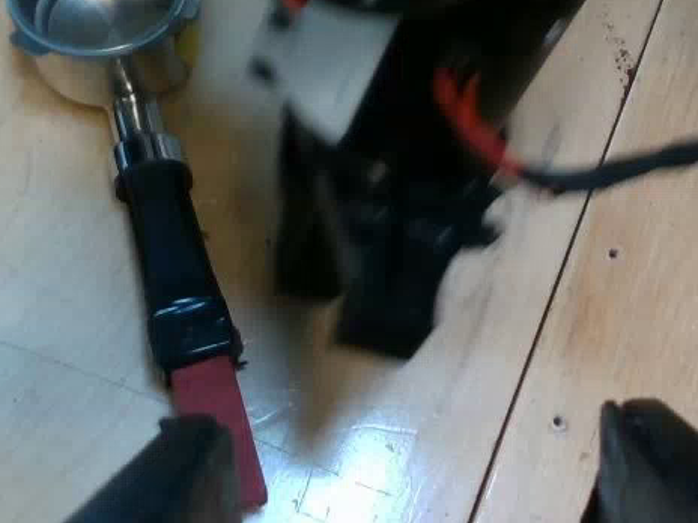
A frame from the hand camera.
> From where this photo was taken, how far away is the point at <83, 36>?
13.0 inches
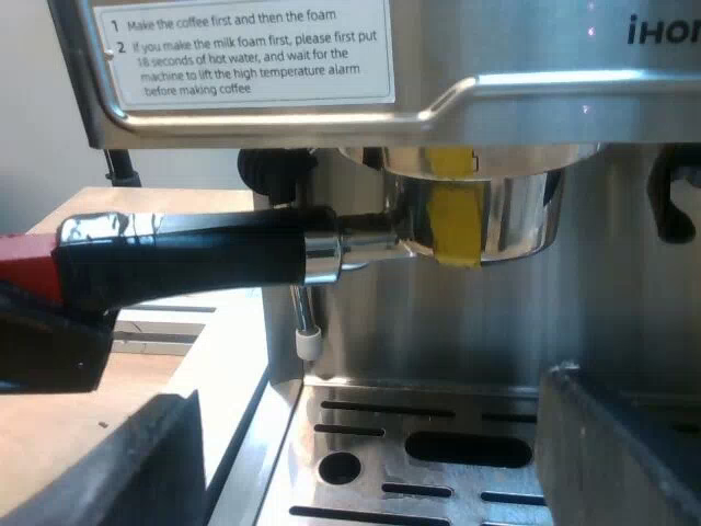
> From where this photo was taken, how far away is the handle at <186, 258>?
8.2 inches
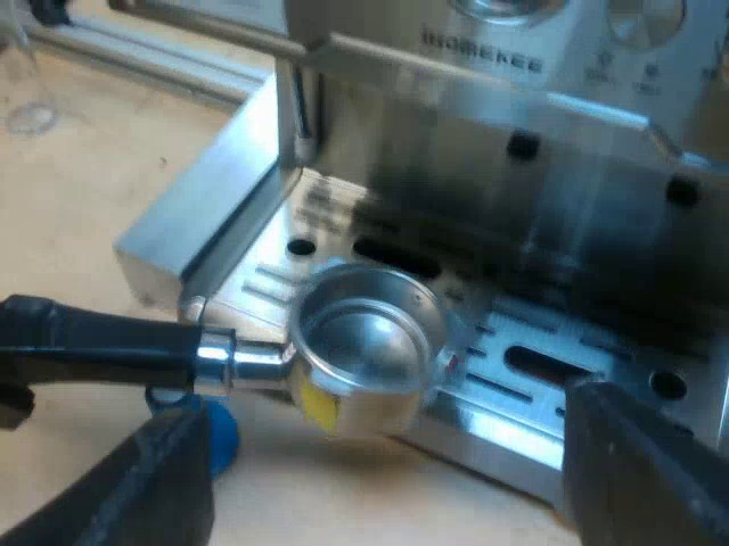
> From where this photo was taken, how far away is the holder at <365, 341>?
10.1 inches
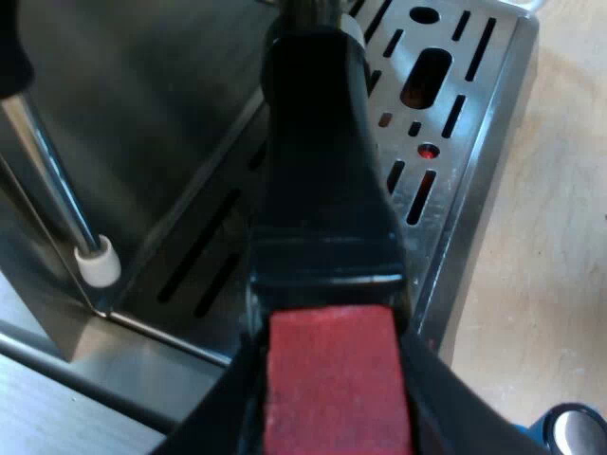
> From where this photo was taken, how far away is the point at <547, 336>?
11.3 inches
